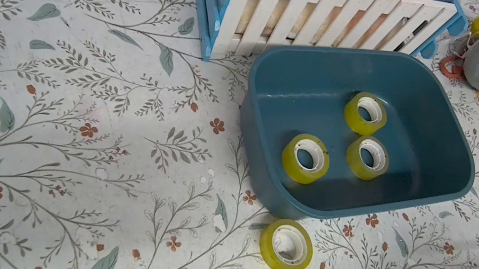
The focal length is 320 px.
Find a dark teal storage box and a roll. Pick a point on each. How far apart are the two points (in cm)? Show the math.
Dark teal storage box: pixel (303, 82), depth ~ 37.6 cm
Roll: pixel (306, 143), depth ~ 35.5 cm
Difference across the image ~ 6.9 cm
Depth difference = 37.6 - 35.5 = 2.1 cm
Distance = sqrt(difference across the image**2 + depth difference**2) = sqrt(6.9**2 + 2.1**2) = 7.2 cm
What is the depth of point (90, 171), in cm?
28.8
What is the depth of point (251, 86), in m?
0.293
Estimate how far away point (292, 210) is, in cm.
29.3
